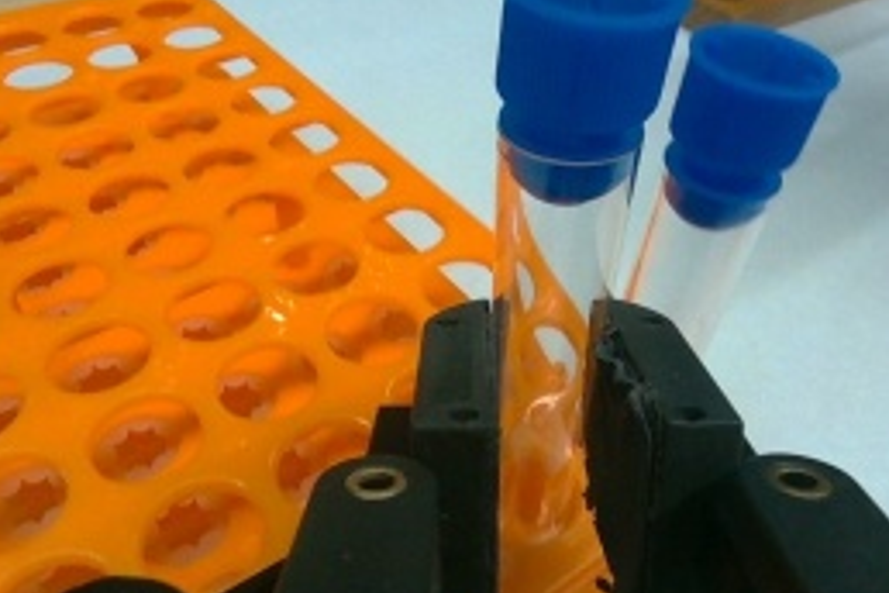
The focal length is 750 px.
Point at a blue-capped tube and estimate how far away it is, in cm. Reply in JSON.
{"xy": [759, 84], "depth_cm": 7.8}
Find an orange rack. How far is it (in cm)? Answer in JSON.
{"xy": [129, 260], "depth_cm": 15.5}
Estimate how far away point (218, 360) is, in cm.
13.8
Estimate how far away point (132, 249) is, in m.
0.158
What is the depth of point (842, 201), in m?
0.270
